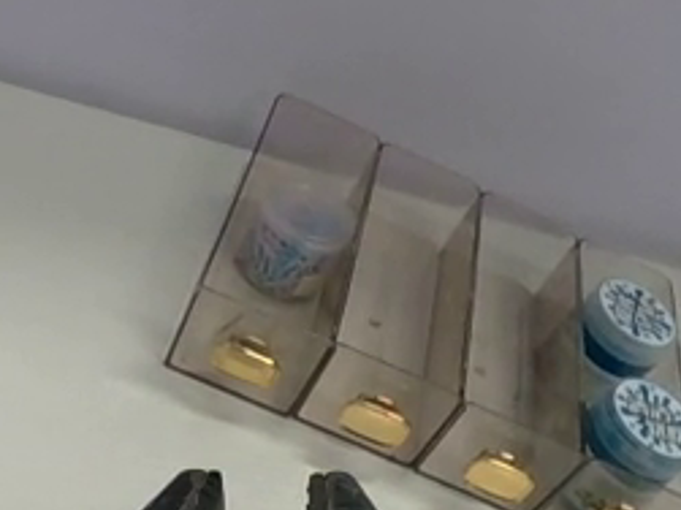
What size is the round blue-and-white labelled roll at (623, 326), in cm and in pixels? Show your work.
Actual size: about 6.2 cm
Edges: (589, 292), (658, 361)
Size in the image = sqrt((658 - 589)^2 + (361 - 292)^2) = 98 px
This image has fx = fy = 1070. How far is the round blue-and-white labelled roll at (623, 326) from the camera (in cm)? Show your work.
Distance from the camera = focal length * actual size / size in the image = 1070 * 6.2 / 98 = 67.7 cm
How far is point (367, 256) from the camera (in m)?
0.743
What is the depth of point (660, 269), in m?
0.906
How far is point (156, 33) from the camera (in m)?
0.710
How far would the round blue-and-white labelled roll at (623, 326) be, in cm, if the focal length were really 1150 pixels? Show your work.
Distance from the camera = focal length * actual size / size in the image = 1150 * 6.2 / 98 = 72.8 cm
